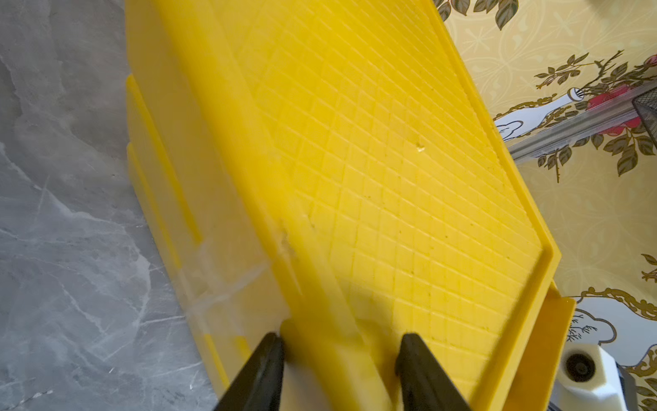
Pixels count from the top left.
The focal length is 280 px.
Is point x=61, y=174 less than 0.39 metres away from where the picture was taken?
Options: Yes | No
Answer:
Yes
What is the distance between the camera and point x=575, y=199?
Options: 0.665 metres | 1.608 metres | 2.500 metres | 1.034 metres
Answer:
0.665 metres
Compute the depth of point x=414, y=348 in camera coordinates.
Options: 0.029 metres | 0.049 metres | 0.084 metres
Answer:
0.084 metres
Who is nearer to the camera, point x=461, y=21 or point x=583, y=272?
Options: point x=461, y=21 | point x=583, y=272
Answer:
point x=461, y=21
Estimate depth: point x=618, y=249.
Options: 1.039 metres | 1.817 metres | 3.179 metres | 0.594 metres
Answer:
0.594 metres
From the camera, how far is point x=596, y=193?
Options: 0.634 metres | 0.295 metres
Answer:
0.634 metres
